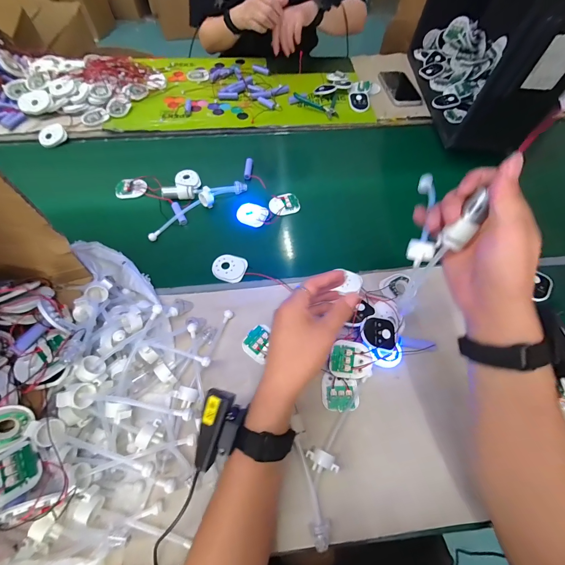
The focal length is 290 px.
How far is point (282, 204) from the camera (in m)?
0.55
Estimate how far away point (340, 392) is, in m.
0.38
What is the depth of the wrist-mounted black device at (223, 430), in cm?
28.3
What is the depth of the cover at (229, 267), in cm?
48.3
